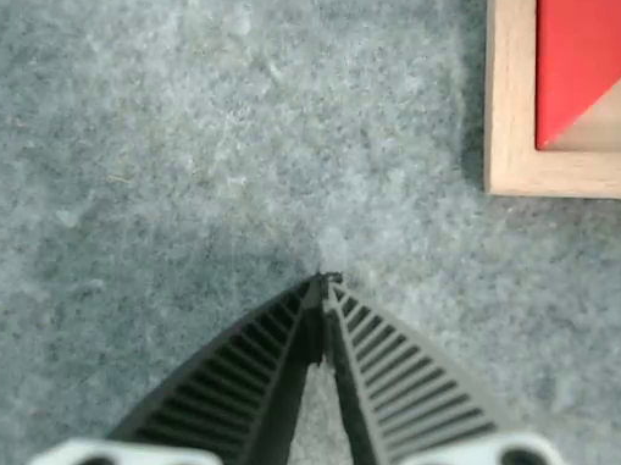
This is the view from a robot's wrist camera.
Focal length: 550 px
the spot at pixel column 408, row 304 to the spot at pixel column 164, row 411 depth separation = 46 mm.
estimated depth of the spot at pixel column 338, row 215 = 137 mm.
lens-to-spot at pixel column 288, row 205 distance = 139 mm.
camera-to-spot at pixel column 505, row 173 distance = 124 mm.
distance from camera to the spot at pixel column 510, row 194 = 128 mm.
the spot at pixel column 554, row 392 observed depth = 128 mm.
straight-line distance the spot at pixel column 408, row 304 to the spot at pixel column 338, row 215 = 28 mm.
